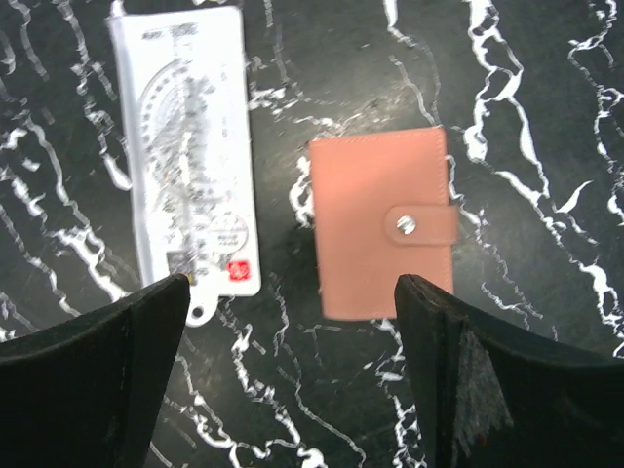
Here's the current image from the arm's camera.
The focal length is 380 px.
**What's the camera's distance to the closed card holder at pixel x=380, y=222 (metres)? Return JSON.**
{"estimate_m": 0.213}

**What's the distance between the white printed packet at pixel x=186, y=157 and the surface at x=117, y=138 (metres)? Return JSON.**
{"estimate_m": 0.050}

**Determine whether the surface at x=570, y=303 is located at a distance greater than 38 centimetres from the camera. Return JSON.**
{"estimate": false}

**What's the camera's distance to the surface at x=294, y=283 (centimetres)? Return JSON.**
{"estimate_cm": 25.0}

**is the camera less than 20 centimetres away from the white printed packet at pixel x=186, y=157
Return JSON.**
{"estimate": false}

